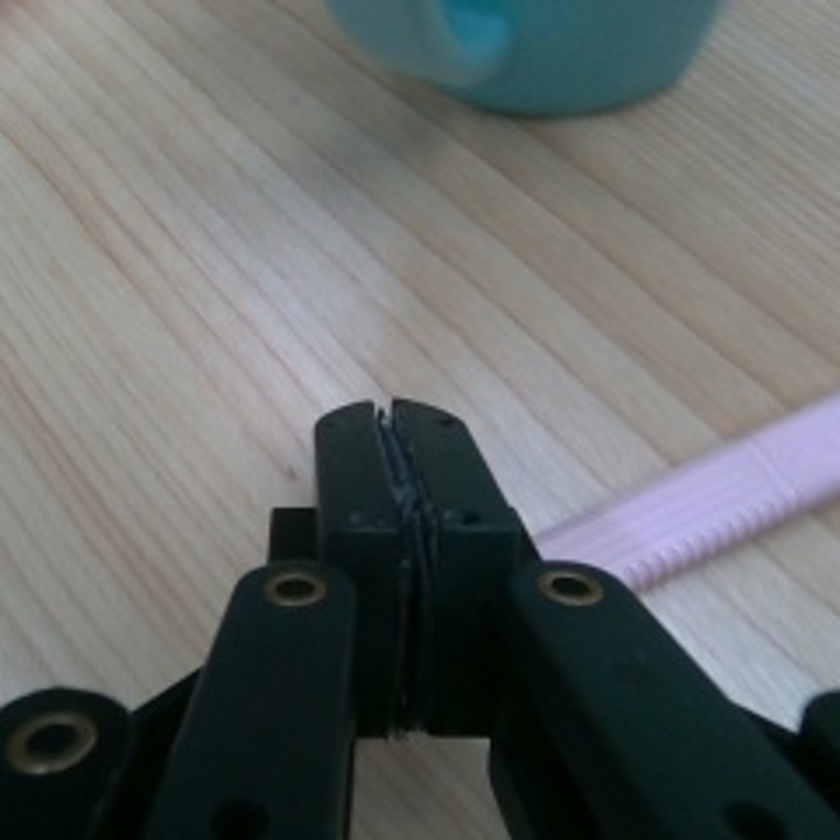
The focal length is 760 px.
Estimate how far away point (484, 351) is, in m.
0.124
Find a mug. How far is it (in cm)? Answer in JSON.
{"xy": [558, 47], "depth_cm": 12.6}
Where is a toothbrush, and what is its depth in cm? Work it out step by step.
Location: (806, 467)
Opposite edges: (792, 413), (831, 495)
Apparent span = sqrt((831 - 792)^2 + (495 - 413)^2) = 91 px
Actual span: about 1.3 cm
Distance = focal length * actual span / apparent span = 760 * 1.3 / 91 = 10.9 cm
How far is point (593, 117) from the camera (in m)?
0.141
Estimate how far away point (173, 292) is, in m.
0.137
